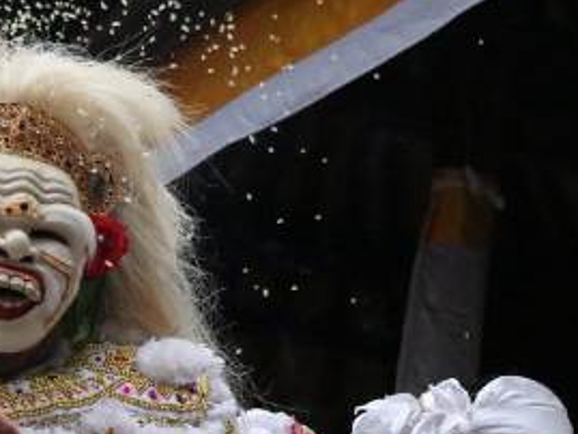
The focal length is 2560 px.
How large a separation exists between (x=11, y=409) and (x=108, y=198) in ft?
1.58

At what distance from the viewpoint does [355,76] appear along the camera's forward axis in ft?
20.5

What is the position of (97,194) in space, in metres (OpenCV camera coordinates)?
(-0.31, -0.04, 4.11)

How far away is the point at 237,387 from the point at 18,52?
93 cm

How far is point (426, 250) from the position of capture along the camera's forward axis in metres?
7.55

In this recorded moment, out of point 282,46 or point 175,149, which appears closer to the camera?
point 175,149

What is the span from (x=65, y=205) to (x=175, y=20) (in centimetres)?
359

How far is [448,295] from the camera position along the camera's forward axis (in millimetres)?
7521

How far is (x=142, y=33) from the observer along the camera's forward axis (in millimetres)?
7359

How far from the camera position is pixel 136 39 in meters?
7.59

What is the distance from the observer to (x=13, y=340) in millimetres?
3815

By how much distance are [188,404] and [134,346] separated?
0.18 meters

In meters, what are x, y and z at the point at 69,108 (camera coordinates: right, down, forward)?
(-0.35, -0.17, 4.10)

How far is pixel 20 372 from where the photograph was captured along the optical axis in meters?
3.89

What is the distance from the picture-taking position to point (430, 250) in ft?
24.7

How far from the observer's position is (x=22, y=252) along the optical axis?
151 inches

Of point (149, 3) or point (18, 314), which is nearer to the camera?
point (18, 314)

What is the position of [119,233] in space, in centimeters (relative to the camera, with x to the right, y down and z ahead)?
(-27, 3, 403)

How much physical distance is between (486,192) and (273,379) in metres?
3.72

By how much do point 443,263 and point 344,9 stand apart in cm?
135

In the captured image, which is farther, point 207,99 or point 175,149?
point 207,99
